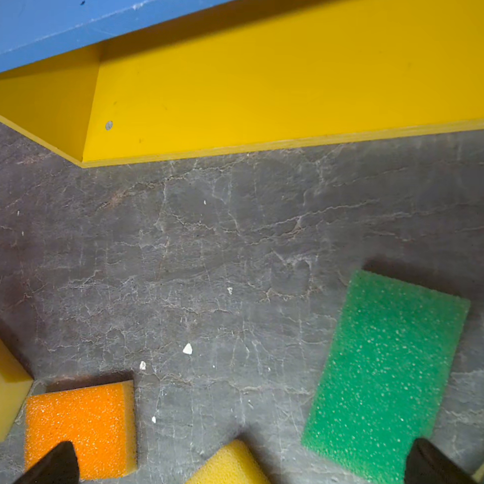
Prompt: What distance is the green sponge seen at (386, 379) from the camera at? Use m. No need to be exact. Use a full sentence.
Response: Seen from the camera, the green sponge seen at (386, 379) lies at a depth of 0.20 m.

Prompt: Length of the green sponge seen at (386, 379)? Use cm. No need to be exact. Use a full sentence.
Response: Judging from the image, the green sponge seen at (386, 379) is about 11 cm long.

